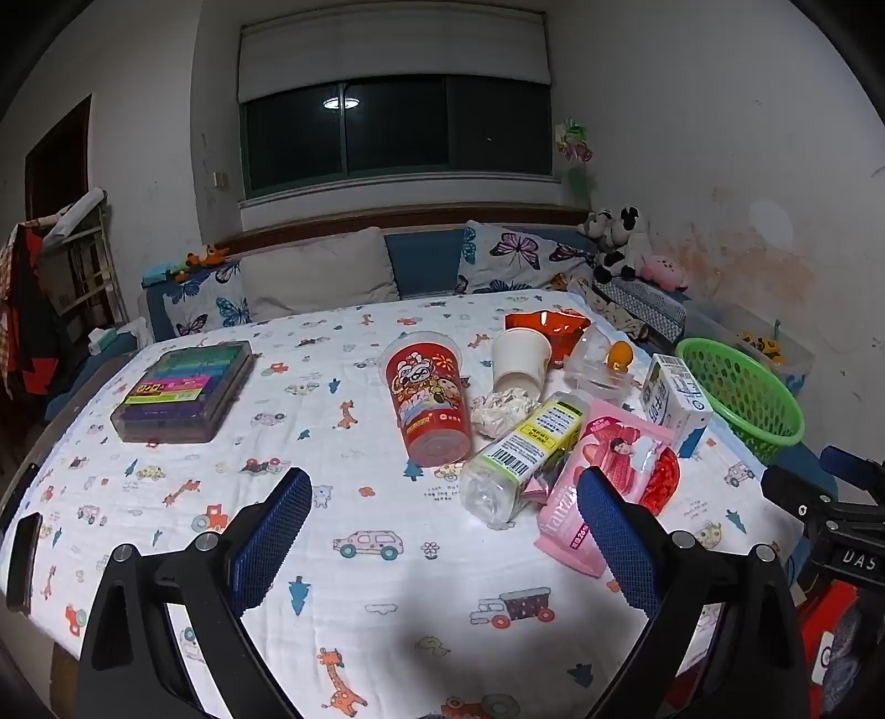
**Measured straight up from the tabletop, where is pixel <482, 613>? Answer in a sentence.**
Measured up from the tabletop, pixel <482, 613> is at 0.0 centimeters.

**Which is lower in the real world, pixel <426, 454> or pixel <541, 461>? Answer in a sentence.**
The one that's lower is pixel <426, 454>.

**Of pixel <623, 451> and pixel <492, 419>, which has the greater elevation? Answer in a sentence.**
Of pixel <623, 451> and pixel <492, 419>, pixel <623, 451> is higher.

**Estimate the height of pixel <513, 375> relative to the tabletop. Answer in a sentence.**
Pixel <513, 375> is 4.7 centimeters above the tabletop.

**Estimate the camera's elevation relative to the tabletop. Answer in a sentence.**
The lens's height over the tabletop is 23.4 centimeters.

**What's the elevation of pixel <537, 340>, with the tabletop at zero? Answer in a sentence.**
Relative to the tabletop, the height of pixel <537, 340> is 5.8 centimeters.

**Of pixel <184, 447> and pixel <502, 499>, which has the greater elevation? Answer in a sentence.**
The one that's higher is pixel <502, 499>.

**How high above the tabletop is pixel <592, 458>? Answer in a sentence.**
Measured up from the tabletop, pixel <592, 458> is at 5.1 centimeters.

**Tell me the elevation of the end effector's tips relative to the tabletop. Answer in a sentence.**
The fingertips are 13.6 centimeters off the tabletop.

